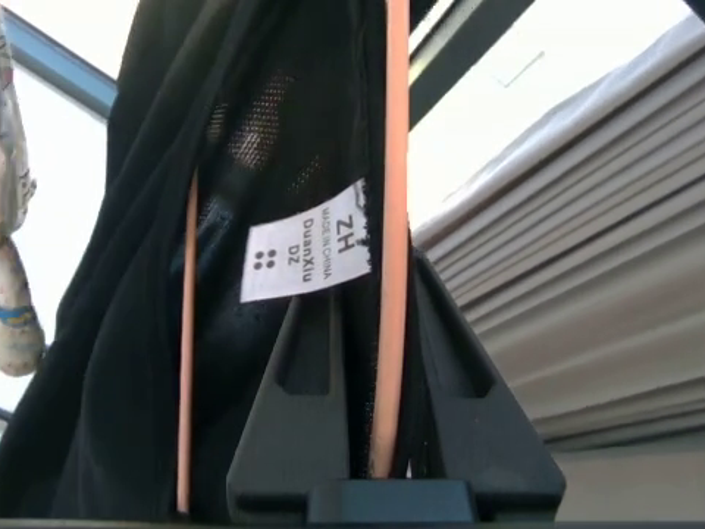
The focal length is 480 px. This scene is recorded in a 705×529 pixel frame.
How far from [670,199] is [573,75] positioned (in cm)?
26.7

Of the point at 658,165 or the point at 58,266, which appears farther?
the point at 58,266

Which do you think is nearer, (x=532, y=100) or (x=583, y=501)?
(x=532, y=100)

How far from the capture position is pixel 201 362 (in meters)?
0.155

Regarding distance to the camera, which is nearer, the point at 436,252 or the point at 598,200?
the point at 598,200

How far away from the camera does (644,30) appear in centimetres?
76.8

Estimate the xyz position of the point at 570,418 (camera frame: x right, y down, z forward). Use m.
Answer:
(0.600, 0.424, 1.345)

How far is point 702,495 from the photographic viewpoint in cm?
109.5

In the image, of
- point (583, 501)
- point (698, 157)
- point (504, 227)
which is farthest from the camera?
point (583, 501)

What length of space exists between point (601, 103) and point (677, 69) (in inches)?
4.22

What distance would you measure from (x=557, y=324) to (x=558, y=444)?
0.500 meters

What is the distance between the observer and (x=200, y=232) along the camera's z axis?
0.513ft

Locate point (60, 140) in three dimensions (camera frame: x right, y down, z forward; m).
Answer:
(-0.753, -0.321, 1.180)

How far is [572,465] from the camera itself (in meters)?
1.371

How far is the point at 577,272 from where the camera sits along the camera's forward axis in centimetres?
100.5

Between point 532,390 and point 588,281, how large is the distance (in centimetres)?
46.4

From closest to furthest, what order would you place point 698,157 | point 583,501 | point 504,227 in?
point 698,157 → point 504,227 → point 583,501

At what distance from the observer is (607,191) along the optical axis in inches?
33.99

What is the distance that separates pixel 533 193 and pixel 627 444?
796 millimetres

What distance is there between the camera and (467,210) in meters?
0.999

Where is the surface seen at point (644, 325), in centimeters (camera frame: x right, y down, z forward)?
(62.6, 13.1, 105.6)

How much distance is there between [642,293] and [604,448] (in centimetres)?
56.3

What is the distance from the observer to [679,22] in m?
0.751
